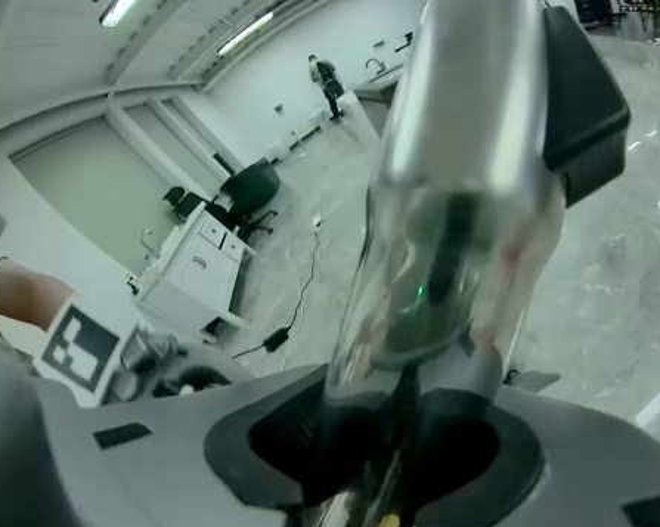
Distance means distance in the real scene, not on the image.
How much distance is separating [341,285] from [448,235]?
53.10 inches

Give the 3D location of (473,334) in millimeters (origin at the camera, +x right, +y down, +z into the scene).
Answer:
(40, 21, 54)

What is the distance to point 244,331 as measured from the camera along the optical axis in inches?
70.47

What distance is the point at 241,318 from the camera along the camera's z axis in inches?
76.56

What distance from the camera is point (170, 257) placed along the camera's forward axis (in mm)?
1552

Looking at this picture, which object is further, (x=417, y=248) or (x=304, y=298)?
(x=304, y=298)

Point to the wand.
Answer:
[464,104]

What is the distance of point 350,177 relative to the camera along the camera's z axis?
2.327 meters

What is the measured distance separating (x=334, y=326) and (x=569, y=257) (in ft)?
3.956

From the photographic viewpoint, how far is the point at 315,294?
1.503 meters

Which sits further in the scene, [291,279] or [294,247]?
[294,247]

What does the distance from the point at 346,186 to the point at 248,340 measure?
66.53 inches

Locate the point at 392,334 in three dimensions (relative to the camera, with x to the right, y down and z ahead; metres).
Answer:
(0.017, 0.020, 0.060)

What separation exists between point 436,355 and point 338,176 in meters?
2.708

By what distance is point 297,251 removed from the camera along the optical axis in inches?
79.29

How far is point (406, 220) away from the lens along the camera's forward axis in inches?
2.38

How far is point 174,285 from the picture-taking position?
4.890ft

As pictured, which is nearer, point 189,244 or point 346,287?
point 346,287
